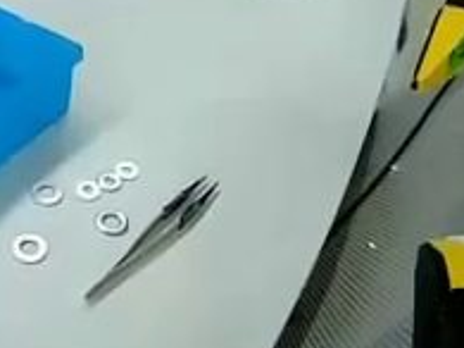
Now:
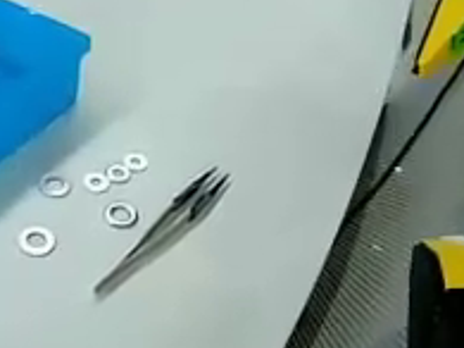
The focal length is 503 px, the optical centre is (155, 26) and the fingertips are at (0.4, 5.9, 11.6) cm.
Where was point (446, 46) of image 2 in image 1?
[444, 62]
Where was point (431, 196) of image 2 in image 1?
[421, 203]
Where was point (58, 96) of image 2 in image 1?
[49, 105]
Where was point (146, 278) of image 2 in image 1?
[136, 285]
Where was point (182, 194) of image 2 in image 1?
[171, 202]
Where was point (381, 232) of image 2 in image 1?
[375, 234]
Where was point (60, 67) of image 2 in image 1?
[53, 77]
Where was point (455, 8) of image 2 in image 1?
[453, 23]
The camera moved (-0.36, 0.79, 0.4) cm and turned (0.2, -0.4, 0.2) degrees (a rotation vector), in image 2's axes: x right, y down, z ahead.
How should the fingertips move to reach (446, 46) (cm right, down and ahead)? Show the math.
In image 1: (444, 62)
Lens distortion: too large to triangulate
Estimated depth ≈ 22.6 cm
Right of the camera ≈ 14.8 cm
Down from the camera ≈ 1.0 cm
From the fingertips = (right, down, depth) - fingertips = (14.8, 1.0, 22.6) - (0.4, 5.9, 11.6) = (14.4, -4.9, 11.0) cm
Would closing now pinch that exact spot? no
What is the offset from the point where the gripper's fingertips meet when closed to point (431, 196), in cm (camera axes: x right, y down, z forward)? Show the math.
In image 1: (421, 203)
Lens distortion: too large to triangulate
Estimated depth ≈ 29.7 cm
Right of the camera ≈ 19.2 cm
Down from the camera ≈ 11.8 cm
From the fingertips = (right, down, depth) - fingertips = (19.2, 11.8, 29.7) - (0.4, 5.9, 11.6) = (18.8, 5.9, 18.1) cm
Would closing now pinch that exact spot? no
